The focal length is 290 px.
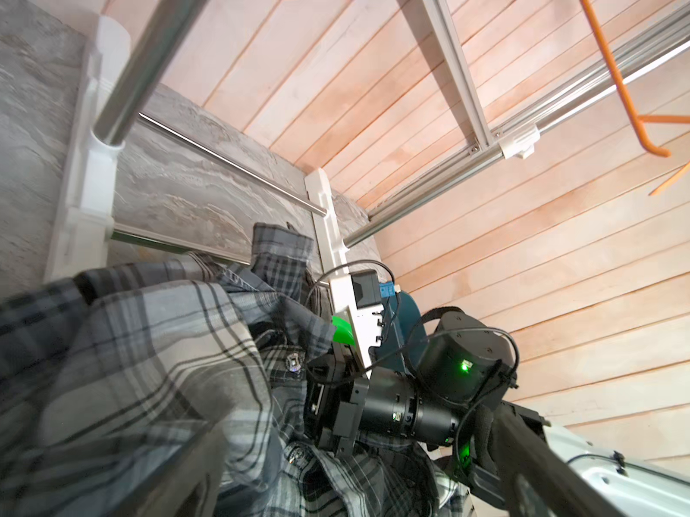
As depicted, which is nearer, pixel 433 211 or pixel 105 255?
pixel 105 255

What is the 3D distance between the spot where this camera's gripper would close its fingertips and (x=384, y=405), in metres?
0.16

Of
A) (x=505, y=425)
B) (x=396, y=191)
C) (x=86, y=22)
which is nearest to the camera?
(x=505, y=425)

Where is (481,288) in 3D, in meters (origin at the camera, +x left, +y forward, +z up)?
(-0.348, 0.718, -0.074)

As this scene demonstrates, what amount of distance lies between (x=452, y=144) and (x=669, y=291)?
0.53 meters

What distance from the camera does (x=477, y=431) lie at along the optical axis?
0.23m

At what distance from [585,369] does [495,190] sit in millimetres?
427

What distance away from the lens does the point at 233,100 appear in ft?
1.66

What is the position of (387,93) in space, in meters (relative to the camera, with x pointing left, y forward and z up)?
(-0.085, 0.574, 0.305)

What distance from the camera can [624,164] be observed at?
22.95 inches

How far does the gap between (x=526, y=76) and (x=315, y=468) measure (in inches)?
30.37

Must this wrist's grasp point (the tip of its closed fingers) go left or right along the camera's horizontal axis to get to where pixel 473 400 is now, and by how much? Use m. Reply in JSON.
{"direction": "right", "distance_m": 0.099}

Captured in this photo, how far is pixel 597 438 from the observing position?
551 millimetres

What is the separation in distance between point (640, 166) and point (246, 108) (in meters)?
0.79

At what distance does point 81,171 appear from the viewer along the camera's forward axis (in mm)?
271

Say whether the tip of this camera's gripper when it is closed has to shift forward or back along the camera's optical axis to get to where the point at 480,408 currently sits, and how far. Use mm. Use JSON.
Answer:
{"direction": "forward", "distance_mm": 131}

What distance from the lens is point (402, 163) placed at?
29.85 inches

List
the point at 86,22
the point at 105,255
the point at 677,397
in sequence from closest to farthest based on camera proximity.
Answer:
1. the point at 105,255
2. the point at 86,22
3. the point at 677,397

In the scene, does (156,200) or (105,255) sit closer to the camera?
(105,255)

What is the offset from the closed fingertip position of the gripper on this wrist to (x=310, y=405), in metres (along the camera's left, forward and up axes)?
(0.034, 0.148, -0.063)

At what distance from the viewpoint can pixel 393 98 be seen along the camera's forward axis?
0.59m

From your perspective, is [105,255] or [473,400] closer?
[473,400]

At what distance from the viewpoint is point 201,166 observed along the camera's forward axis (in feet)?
1.41

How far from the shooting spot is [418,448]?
0.26 m

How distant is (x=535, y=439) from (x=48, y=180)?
15.81 inches

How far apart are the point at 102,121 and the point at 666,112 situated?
3.010 feet

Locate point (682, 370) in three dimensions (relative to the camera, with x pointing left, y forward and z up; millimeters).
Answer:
(-621, 493, -192)
